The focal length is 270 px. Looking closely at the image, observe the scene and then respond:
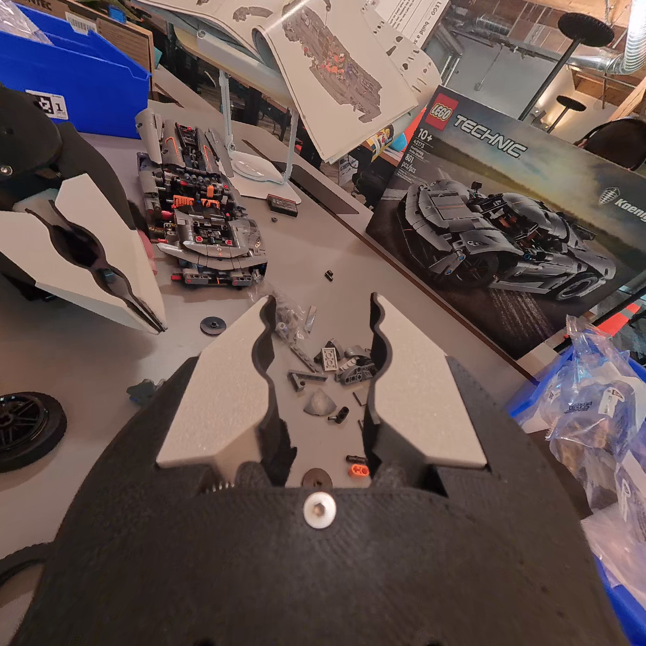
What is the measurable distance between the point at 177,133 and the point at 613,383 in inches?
22.01

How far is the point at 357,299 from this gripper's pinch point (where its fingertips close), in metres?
0.25

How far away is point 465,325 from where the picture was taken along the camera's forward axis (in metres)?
0.47

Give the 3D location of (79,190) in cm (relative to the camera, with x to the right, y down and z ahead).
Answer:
(-14.6, -7.9, 16.2)

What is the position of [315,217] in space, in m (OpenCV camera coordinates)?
(-0.015, -0.215, 0.554)

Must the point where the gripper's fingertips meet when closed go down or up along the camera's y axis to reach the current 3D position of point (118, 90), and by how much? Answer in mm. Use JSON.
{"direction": "up", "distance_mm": 351}

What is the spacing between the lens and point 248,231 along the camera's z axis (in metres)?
0.33

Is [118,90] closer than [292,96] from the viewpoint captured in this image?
No

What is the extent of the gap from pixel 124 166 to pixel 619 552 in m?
0.70

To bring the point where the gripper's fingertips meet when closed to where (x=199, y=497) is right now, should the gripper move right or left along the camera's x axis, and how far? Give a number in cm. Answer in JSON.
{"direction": "left", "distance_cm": 2.4}

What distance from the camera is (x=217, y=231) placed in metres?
0.33

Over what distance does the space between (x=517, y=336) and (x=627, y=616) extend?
33.3 centimetres

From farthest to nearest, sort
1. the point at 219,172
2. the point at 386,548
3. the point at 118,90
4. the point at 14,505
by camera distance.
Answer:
1. the point at 118,90
2. the point at 219,172
3. the point at 14,505
4. the point at 386,548

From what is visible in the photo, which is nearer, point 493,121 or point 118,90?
point 493,121

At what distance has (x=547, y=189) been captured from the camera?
36.8cm

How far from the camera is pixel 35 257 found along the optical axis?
0.496ft

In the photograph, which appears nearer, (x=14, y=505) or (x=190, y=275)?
(x=14, y=505)

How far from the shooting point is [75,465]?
0.533 ft

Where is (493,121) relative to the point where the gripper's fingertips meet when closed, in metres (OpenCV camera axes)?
(0.245, -0.276, 0.240)

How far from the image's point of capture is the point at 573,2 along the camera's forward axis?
403.8 centimetres

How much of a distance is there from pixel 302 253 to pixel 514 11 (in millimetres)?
7420

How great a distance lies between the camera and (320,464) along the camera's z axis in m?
0.22

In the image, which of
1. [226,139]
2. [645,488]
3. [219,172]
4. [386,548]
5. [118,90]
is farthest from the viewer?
[226,139]

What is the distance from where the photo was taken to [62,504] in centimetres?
14.9

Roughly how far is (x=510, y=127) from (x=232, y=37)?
44.7 centimetres

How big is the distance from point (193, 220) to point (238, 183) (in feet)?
0.83

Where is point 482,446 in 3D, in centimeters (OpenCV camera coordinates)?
(3.8, 2.9, 6.5)
